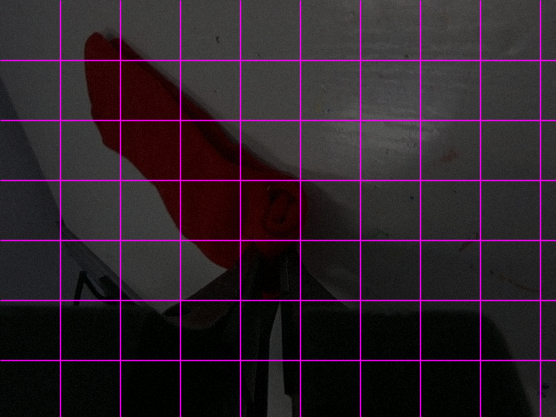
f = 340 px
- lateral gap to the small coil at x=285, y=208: 0.005 m to the right
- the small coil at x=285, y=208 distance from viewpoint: 0.144 m
